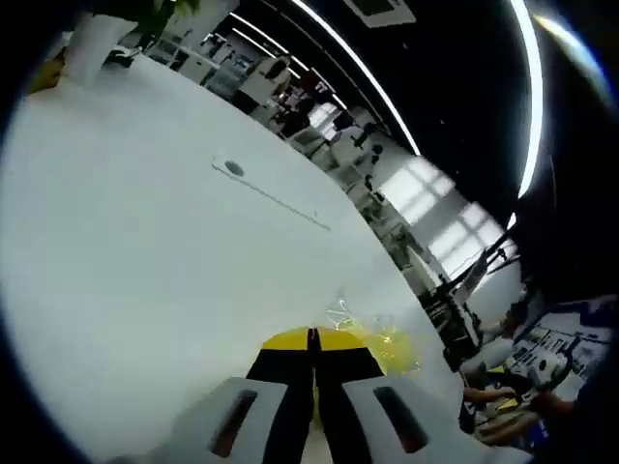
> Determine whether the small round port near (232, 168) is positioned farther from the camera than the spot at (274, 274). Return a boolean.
true
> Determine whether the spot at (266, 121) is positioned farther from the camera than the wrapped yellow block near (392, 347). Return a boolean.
true
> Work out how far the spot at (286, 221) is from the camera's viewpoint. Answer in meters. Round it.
I'd say 0.34 m.
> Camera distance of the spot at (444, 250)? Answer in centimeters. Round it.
About 393 cm.
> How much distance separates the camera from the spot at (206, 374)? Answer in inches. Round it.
I'd estimate 4 in.
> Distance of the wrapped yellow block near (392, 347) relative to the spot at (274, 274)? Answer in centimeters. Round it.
Roughly 18 cm in a straight line.
